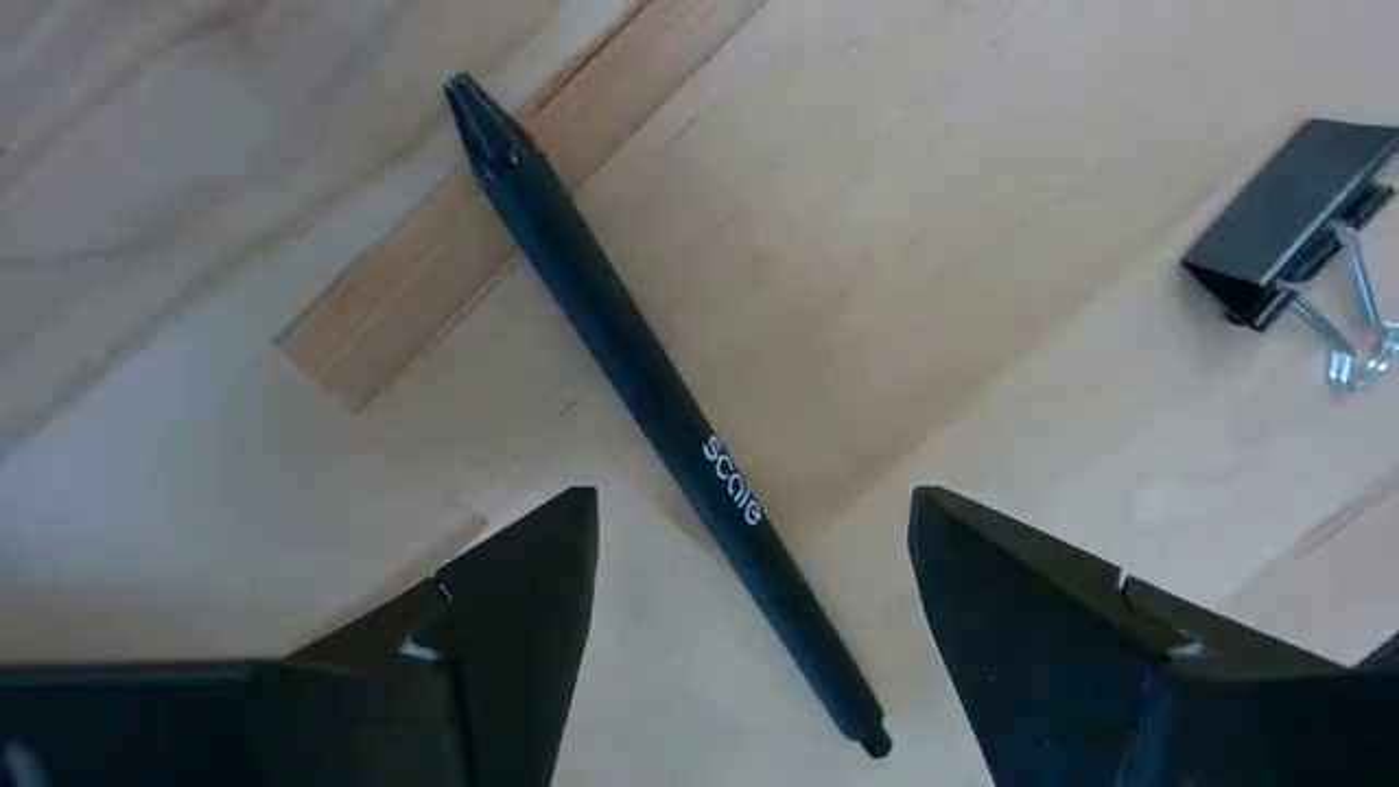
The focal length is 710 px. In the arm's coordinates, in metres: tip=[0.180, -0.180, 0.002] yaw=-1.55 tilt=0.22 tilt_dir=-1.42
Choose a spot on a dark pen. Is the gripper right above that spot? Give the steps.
Dark pen: at (521, 184)
Spot straight below the gripper: (744, 483)
Error right in the image ≈ -0.034 m
Error up in the image ≈ 0.050 m
Image right, in the arm's axes = (cos(yaw), sin(yaw)) = (cos(-1.55), sin(-1.55)) = (0.021, -1.000)
Image up, in the arm's axes = (-sin(yaw), cos(yaw)) = (1.000, 0.021)
Move = error right × image right + error up × image up = -0.034 × (0.021, -1.000) + 0.050 × (1.000, 0.021) = (0.049, 0.035) m
Goal = tip + move = (0.180, -0.180) + (0.049, 0.035) = (0.229, -0.145) m
Distance to move = √(0.049² + 0.035²) = 0.060 m
Lined up (within 0.02 m)? 0.060 ≥ 0.02, so no
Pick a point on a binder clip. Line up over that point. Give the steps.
Binder clip: at (1303, 208)
Spot straight below the gripper: (744, 483)
Error right in the image ≈ 0.102 m
Error up in the image ≈ 0.044 m
Image right, in the arm's axes = (cos(yaw), sin(yaw)) = (cos(-1.55), sin(-1.55)) = (0.021, -1.000)
Image up, in the arm's axes = (-sin(yaw), cos(yaw)) = (1.000, 0.021)
Move = error right × image right + error up × image up = 0.102 × (0.021, -1.000) + 0.044 × (1.000, 0.021) = (0.046, -0.101) m
Goal = tip + move = (0.180, -0.180) + (0.046, -0.101) = (0.226, -0.281) m
Distance to move = √(0.046² + (-0.101)²) = 0.111 m
Lined up to begin with (within 0.02 m)? 0.111 ≥ 0.02, so no
